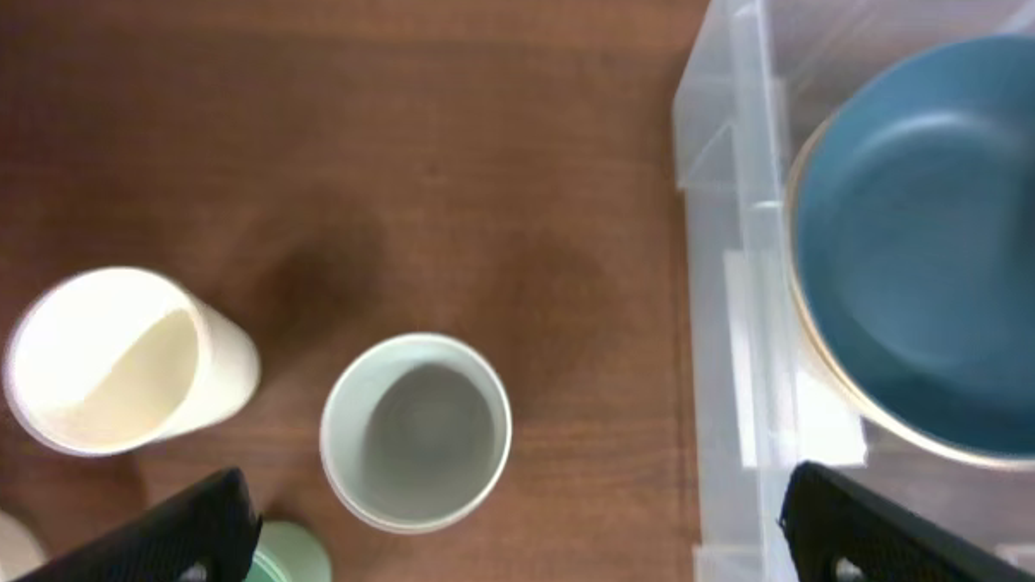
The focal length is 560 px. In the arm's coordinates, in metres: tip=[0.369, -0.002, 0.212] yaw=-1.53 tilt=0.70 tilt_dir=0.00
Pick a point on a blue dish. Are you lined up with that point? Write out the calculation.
Blue dish: pixel (932, 210)
Going straight down, the gripper lands at: (510, 456)
Gap right in the image ≈ 0.237 m
Gap up in the image ≈ 0.135 m
Image right, in the arm's axes = (cos(yaw), sin(yaw)) = (cos(-1.53), sin(-1.53)) = (0.041, -0.999)
Image up, in the arm's axes = (-sin(yaw), cos(yaw)) = (0.999, 0.041)
Move = gap right * image right + gap up * image up = 0.237 * (0.041, -0.999) + 0.135 * (0.999, 0.041) = (0.145, -0.231) m
New position = tip + move = (0.369, -0.002) + (0.145, -0.231) = (0.514, -0.233) m
Distance to move = sqrt(0.145^2 + (-0.231)^2) = 0.273 m
Lined up (within 0.02 m)? 0.273 >= 0.02, so no
